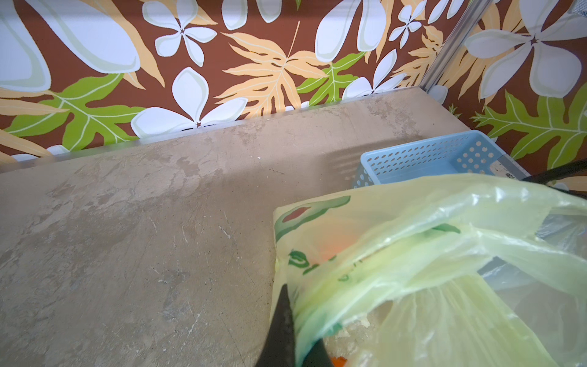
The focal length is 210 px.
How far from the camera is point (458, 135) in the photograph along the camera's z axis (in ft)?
1.319

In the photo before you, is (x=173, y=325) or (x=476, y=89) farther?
(x=476, y=89)

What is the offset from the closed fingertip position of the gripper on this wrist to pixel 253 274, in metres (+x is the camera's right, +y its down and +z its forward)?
(-0.054, 0.072, 0.192)

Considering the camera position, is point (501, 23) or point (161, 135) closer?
point (161, 135)

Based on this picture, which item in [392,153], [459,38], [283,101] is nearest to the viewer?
[392,153]

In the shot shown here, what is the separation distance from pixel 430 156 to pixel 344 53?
11.37 inches

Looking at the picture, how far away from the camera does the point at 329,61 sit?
18.82 inches

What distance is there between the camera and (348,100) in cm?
59.5

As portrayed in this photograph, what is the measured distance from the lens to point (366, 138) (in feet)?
1.581

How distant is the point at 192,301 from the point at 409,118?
60.7 cm

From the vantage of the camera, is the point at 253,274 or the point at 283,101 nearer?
the point at 253,274

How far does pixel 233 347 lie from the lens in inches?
9.49

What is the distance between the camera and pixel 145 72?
0.339m

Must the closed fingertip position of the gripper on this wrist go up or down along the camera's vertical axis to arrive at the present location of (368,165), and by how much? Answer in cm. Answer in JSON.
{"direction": "up", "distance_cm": 7.4}

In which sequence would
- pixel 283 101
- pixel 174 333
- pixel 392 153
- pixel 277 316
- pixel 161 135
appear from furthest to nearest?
pixel 283 101 → pixel 161 135 → pixel 392 153 → pixel 174 333 → pixel 277 316

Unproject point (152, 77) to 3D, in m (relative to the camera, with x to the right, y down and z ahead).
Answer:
(-0.237, -0.165, 0.348)

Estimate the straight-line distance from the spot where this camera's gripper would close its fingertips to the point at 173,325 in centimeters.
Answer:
23.3

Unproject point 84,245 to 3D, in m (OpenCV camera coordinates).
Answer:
(-0.282, 0.081, 0.278)

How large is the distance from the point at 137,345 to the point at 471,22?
36.76 inches

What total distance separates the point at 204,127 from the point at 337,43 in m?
0.339

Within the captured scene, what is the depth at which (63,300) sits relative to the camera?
243 mm

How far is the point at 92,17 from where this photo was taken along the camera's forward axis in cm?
26.8

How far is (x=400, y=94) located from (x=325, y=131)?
31.2cm

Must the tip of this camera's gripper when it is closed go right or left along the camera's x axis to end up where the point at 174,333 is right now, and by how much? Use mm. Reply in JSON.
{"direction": "left", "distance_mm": 139}

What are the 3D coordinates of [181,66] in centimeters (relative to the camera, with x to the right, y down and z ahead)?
(-19.1, -18.6, 35.5)

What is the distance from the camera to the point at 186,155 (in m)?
0.385

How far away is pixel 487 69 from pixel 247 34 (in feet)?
2.122
